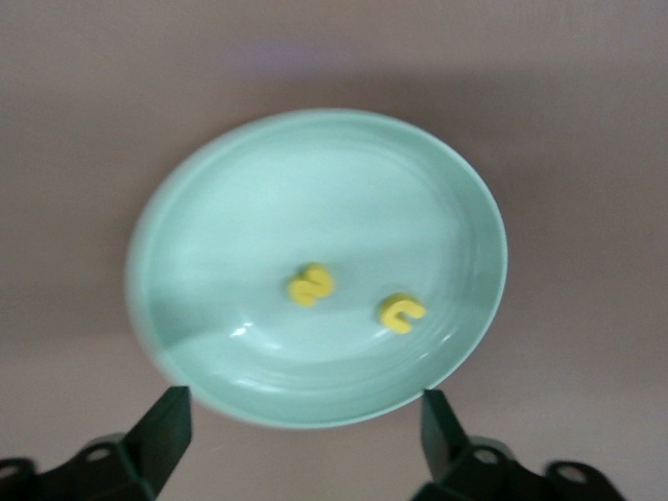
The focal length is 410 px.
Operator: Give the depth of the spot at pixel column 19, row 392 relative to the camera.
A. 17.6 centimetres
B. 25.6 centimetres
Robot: B.
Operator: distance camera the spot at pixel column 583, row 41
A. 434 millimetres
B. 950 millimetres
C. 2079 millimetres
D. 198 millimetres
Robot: D.
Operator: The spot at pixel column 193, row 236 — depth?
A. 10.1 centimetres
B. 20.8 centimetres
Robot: B.
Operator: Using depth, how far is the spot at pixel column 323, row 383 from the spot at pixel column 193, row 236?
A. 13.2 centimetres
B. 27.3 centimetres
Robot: A.
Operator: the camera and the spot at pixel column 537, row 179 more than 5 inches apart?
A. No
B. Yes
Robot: B.
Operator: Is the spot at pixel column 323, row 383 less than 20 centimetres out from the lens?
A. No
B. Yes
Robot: A.
